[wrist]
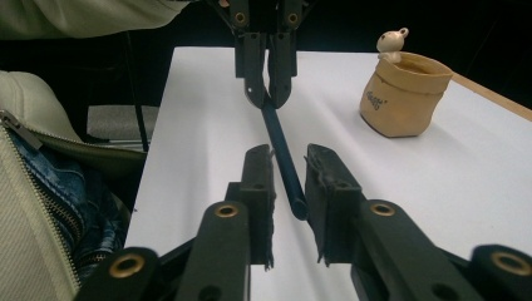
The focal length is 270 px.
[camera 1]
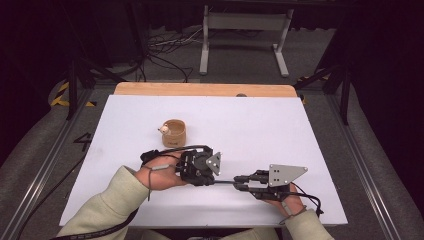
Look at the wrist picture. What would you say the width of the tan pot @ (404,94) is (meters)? 0.073 m
